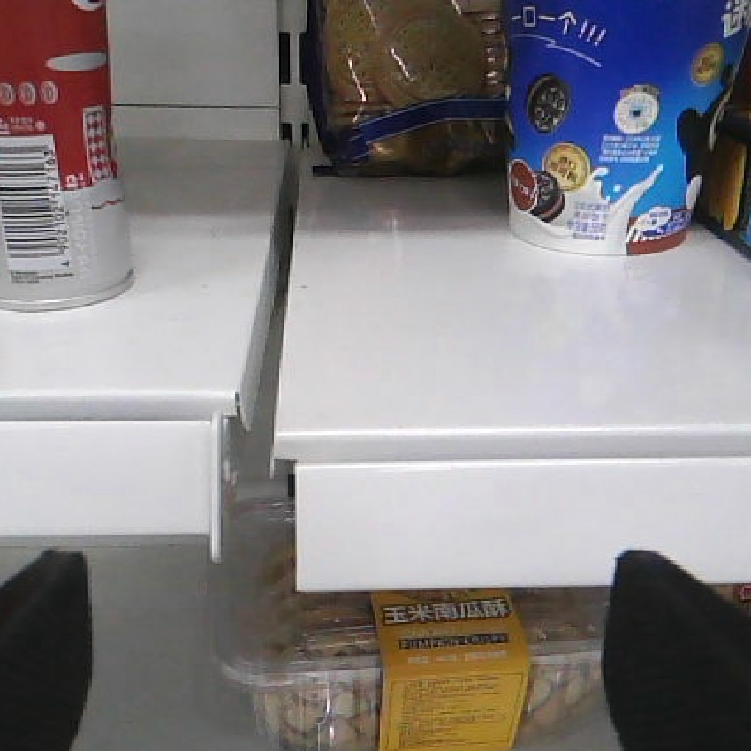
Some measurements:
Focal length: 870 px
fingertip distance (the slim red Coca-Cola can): 189 millimeters.
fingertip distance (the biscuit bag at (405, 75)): 341 millimeters.
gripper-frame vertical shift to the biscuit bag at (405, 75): 63 millimeters up.
